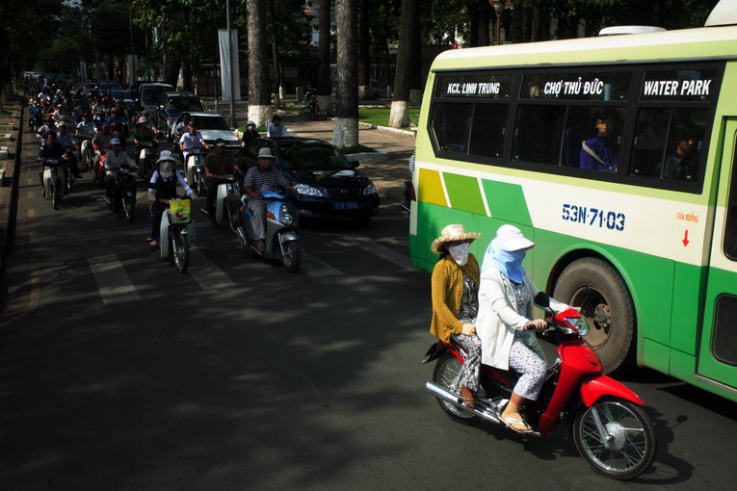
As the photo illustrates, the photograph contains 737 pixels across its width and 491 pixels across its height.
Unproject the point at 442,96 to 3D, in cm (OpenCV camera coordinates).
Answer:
(94, -189, 950)

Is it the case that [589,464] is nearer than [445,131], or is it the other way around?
[589,464]

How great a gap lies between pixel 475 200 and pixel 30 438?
17.1 feet

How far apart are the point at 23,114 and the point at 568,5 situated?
36.6 meters

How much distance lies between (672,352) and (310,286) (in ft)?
17.4

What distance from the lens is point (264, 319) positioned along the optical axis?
873 centimetres

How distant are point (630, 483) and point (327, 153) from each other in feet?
37.9

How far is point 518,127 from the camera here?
8.10m

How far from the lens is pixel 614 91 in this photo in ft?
22.6

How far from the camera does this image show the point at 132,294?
9.87m

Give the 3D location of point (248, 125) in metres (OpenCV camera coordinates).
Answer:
(-3.52, -3.51, 21.90)

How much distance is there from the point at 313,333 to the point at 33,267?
5.76 m

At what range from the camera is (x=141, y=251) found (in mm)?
12513

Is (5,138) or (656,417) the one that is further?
(5,138)

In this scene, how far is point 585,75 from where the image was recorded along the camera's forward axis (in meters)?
7.26

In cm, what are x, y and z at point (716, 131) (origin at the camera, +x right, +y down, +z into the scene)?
(269, -88, 580)

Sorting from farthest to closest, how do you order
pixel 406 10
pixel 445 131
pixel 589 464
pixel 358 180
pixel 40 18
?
pixel 40 18, pixel 406 10, pixel 358 180, pixel 445 131, pixel 589 464

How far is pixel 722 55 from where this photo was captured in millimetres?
5804

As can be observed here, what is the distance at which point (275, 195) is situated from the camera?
11.5 metres

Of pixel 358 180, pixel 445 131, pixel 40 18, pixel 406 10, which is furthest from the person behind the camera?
pixel 40 18

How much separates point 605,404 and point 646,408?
1.54 m

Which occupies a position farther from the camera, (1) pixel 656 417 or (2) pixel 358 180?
(2) pixel 358 180

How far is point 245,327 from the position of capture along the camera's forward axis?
27.6ft
